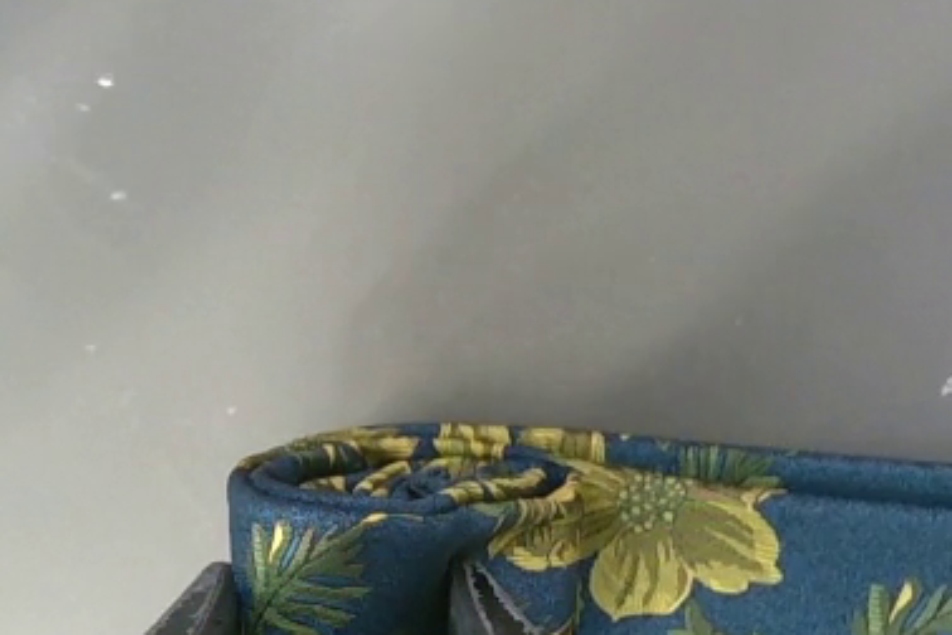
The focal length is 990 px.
what sideways move puts the gripper in line with the blue floral fabric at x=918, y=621 in mm? No need to be exact. Write numbers in words.
Eighty-one millimetres to the right.
